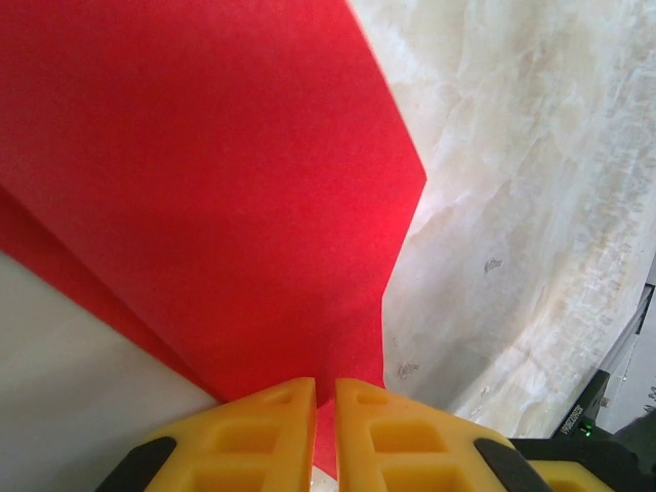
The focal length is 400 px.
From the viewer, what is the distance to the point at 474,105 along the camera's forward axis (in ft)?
0.36

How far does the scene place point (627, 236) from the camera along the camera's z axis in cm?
31.8

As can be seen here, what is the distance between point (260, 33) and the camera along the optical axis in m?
0.06

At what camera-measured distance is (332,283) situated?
90 mm

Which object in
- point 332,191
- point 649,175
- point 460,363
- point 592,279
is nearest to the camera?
point 332,191

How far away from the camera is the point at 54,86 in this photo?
48mm

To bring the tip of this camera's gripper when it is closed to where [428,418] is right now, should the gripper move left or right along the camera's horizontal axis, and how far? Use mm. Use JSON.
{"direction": "right", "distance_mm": 18}

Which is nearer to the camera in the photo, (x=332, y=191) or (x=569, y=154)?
(x=332, y=191)

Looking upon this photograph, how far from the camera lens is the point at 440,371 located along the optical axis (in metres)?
0.14

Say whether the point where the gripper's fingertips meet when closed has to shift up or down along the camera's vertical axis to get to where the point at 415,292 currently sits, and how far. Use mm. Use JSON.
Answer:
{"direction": "up", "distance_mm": 22}

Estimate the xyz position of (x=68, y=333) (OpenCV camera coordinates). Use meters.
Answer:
(-0.035, 0.012, 0.056)

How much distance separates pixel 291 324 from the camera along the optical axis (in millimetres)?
84

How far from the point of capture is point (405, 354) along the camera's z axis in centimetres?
12.3

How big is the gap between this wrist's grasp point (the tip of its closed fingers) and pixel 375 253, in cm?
3.6

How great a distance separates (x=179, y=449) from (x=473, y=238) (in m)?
0.11

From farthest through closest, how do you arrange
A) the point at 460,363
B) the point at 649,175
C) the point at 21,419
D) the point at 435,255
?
the point at 649,175 → the point at 460,363 → the point at 435,255 → the point at 21,419

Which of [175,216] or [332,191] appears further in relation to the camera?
[332,191]

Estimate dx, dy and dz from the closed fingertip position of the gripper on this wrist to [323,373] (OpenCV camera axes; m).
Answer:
(0.000, -0.005, 0.002)

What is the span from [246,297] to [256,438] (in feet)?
0.08

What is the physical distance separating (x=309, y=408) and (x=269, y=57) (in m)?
0.06

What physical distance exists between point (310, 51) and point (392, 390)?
97mm

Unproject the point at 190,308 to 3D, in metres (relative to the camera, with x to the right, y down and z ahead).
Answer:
(-0.022, 0.010, 0.068)

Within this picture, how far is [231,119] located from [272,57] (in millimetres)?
12

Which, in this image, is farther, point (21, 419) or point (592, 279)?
point (592, 279)

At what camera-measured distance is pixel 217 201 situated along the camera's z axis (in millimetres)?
66

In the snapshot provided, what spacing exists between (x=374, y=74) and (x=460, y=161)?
0.04 meters

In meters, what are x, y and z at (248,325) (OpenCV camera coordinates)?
(-0.014, 0.014, 0.077)
